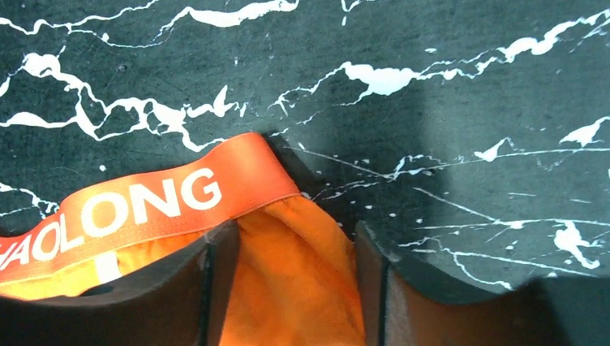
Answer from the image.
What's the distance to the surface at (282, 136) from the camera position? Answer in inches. 6.1 in
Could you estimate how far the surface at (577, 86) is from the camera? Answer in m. 0.130 m
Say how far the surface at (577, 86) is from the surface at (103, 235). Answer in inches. 7.6 in
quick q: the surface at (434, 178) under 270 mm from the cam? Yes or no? yes
